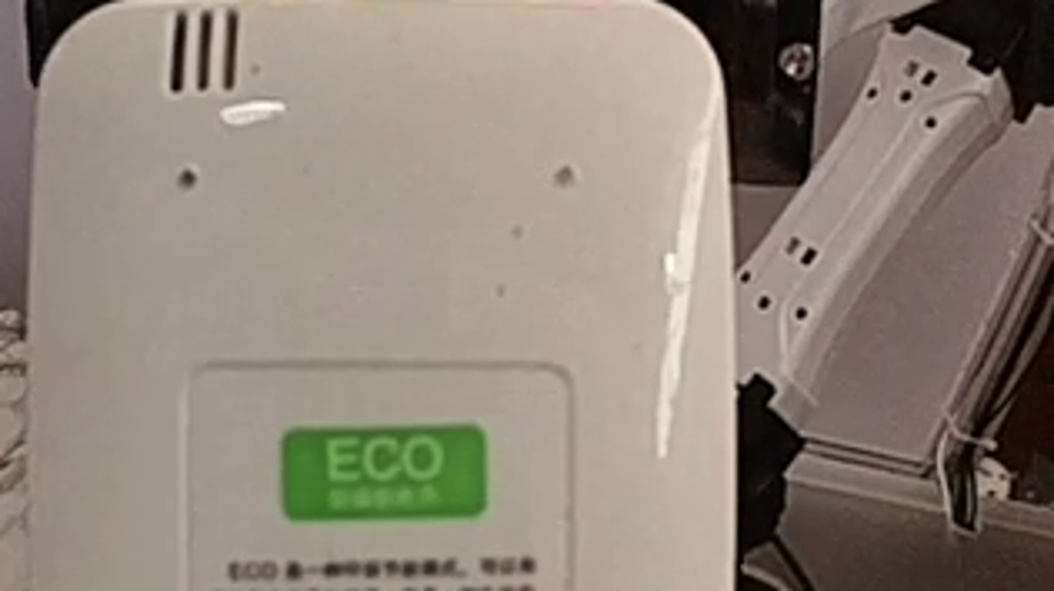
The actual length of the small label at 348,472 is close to 1.4 cm.
